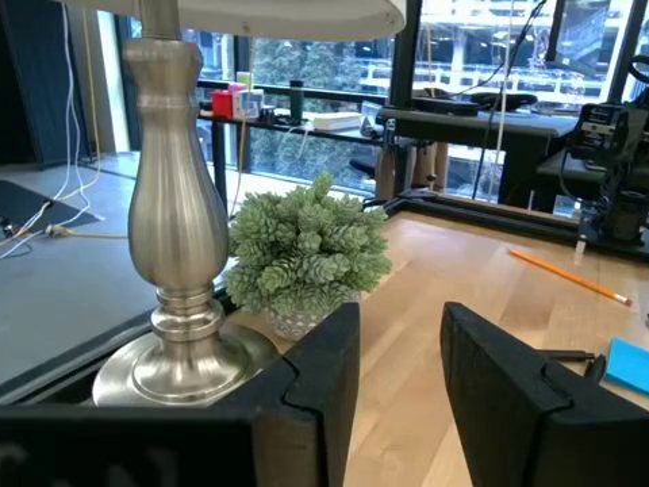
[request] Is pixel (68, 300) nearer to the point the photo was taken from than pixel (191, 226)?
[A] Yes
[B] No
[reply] B
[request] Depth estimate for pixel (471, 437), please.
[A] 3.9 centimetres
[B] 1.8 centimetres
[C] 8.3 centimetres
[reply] C
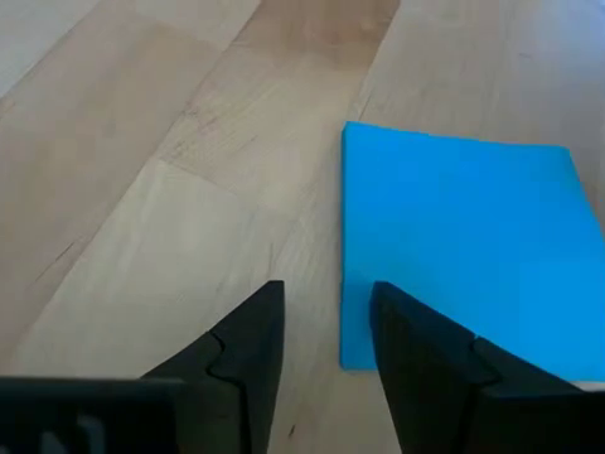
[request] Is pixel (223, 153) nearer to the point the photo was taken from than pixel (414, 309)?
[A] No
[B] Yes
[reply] A
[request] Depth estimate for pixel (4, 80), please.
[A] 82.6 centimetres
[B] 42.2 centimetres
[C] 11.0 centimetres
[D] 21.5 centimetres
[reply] C
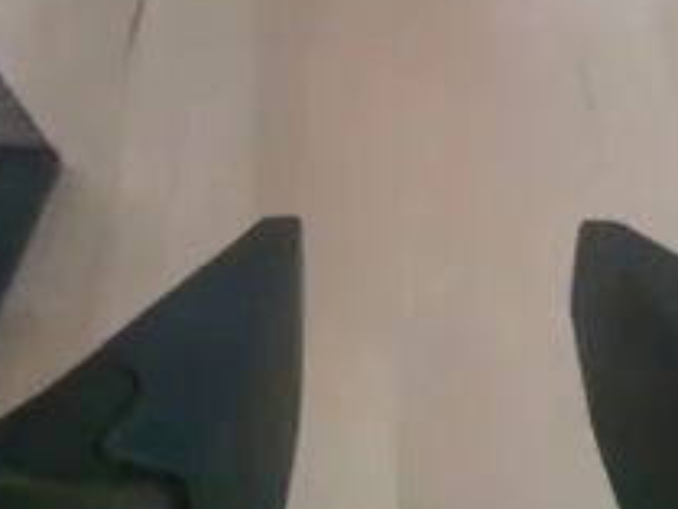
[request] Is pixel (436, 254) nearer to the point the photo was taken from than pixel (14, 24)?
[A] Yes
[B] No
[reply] A
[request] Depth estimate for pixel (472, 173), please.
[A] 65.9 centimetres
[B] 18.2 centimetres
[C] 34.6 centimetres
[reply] C
